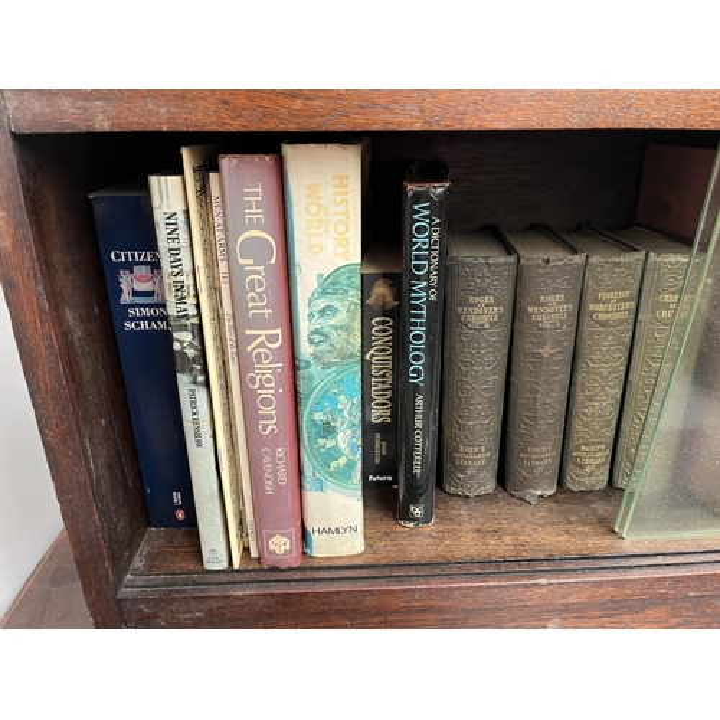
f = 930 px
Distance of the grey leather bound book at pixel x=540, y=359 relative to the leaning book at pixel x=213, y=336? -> 24.0 centimetres.
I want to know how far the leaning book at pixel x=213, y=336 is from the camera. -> 60.8 centimetres.
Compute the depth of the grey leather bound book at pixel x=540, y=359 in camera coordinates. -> 68.0 centimetres.
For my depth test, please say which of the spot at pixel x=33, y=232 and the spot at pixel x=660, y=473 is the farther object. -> The spot at pixel x=660, y=473.
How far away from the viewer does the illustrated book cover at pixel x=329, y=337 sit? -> 61.1 centimetres.
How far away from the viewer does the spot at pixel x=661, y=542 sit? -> 67.3 centimetres.
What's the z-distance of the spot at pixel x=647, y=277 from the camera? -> 66.3 centimetres.
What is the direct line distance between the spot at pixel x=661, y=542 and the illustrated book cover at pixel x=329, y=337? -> 28.8 centimetres.
